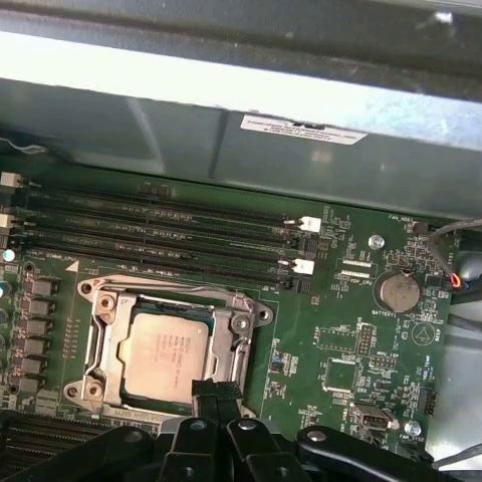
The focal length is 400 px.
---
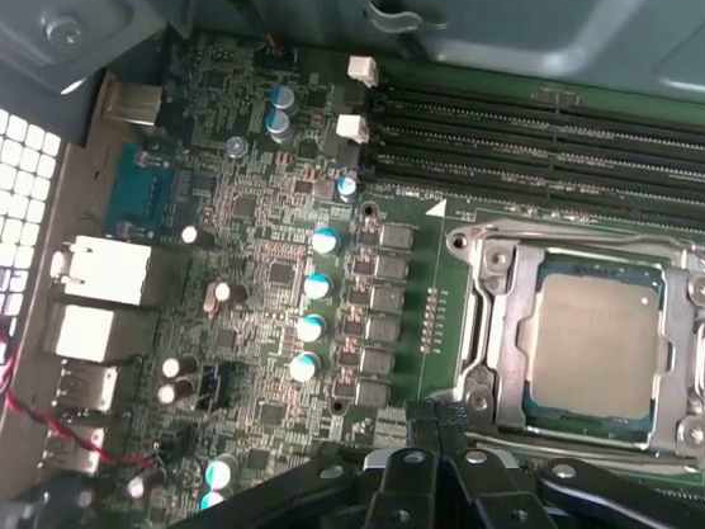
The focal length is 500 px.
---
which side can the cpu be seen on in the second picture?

Right.

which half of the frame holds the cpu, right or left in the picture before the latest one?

Left.

